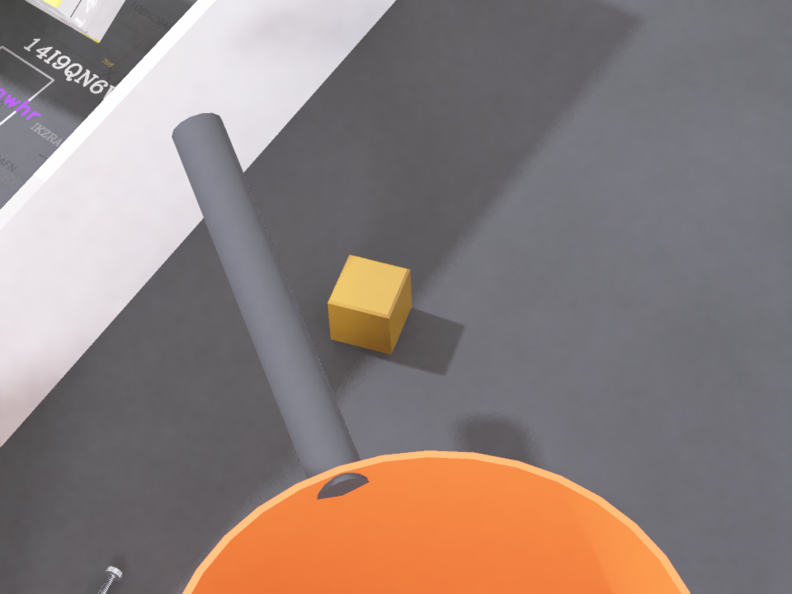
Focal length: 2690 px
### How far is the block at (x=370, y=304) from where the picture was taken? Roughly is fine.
118 cm

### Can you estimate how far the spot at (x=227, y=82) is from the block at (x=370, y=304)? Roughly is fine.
12 cm

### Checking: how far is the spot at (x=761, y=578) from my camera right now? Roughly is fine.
112 cm

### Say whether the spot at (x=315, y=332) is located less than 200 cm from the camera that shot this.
Yes

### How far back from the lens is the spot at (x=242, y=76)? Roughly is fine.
122 cm

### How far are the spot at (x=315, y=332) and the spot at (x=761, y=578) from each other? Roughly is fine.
23 cm

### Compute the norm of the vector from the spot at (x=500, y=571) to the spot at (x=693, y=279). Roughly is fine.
21 cm

